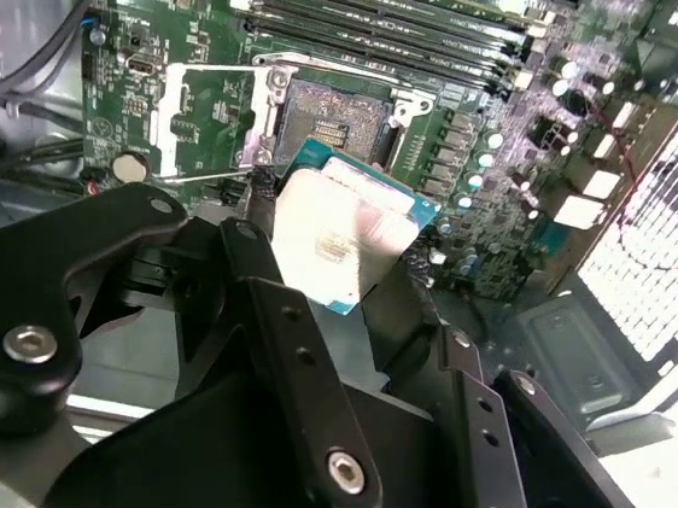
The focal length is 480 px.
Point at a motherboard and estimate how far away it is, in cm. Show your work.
Location: (506, 101)
Edges: (85, 142), (661, 142)
Size in the image = 661 - 85 = 576 px
Actual size ≈ 32.0 cm
Depth = focal length · actual size / size in the image = 480 · 32.0 / 576 = 26.7 cm
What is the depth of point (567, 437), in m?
0.097
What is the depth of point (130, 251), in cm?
9.4
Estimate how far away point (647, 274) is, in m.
0.238
